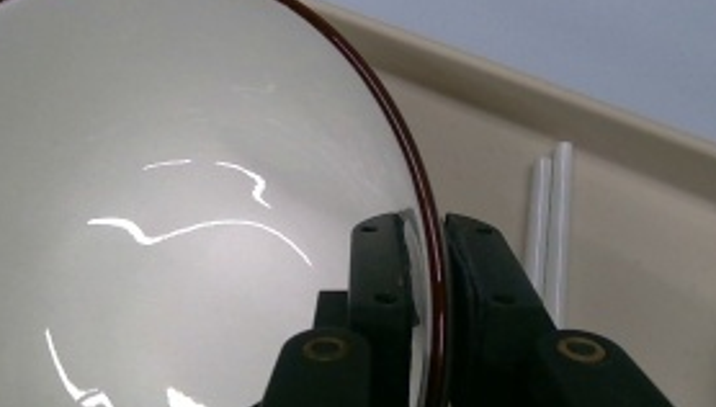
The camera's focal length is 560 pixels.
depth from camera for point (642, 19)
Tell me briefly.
The distance from the camera to point (642, 19) is 5.3 in.
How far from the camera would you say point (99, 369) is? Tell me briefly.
The camera is separated from point (99, 369) by 5.7 in.
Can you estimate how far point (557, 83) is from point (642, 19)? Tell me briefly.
A straight line from point (642, 19) to point (557, 83) would be 1.0 in long.
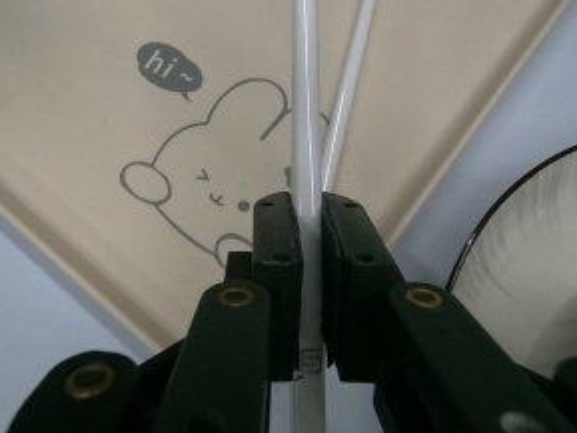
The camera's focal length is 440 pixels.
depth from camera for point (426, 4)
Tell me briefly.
The distance from the camera to point (426, 4) is 7.4 in.
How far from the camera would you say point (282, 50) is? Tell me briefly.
The camera is separated from point (282, 50) by 7.1 in.
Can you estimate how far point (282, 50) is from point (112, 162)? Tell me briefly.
A straight line from point (112, 162) to point (282, 50) would be 3.3 in long.
